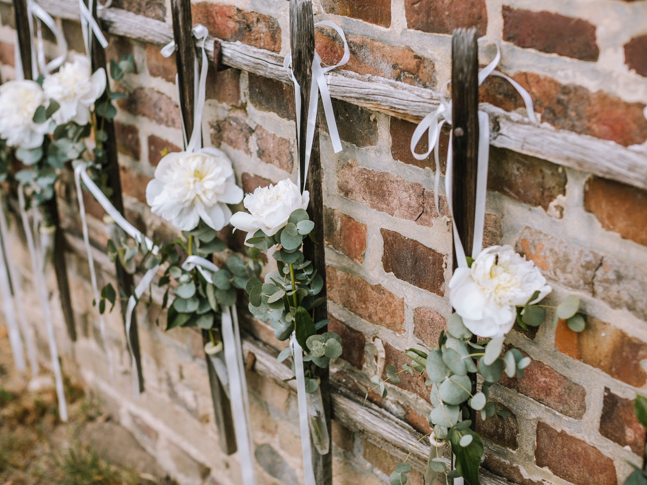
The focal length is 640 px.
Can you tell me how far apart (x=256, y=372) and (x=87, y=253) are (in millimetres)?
800

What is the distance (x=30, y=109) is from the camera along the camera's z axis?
65.1 inches

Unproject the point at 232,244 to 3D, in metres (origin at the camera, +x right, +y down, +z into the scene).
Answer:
(-0.21, 0.00, 1.49)

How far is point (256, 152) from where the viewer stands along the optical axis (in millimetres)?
1329

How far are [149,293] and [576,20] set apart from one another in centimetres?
136

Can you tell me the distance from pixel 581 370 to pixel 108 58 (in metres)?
1.33

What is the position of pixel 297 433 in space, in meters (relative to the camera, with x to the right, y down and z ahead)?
(-0.06, 0.46, 1.54)

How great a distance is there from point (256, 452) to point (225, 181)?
78 cm

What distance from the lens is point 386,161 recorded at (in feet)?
3.53

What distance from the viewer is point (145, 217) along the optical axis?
1.73 metres

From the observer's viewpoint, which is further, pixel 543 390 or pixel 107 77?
pixel 107 77

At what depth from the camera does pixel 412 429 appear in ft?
3.98

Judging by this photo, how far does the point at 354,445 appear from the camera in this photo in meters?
1.38

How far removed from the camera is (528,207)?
0.91 m

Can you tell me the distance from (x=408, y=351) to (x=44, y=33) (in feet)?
4.63

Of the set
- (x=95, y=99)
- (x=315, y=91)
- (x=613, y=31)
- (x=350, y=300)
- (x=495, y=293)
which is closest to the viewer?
(x=613, y=31)

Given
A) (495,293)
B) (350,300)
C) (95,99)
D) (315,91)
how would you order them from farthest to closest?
(95,99)
(350,300)
(315,91)
(495,293)

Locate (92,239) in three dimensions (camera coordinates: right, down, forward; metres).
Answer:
(-0.73, -0.01, 2.02)

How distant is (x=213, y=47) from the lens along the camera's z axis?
126cm

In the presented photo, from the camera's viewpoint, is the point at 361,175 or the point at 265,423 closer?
the point at 361,175

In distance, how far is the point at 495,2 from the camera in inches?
33.4

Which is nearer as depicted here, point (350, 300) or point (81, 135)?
point (350, 300)

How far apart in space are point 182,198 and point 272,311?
305 millimetres
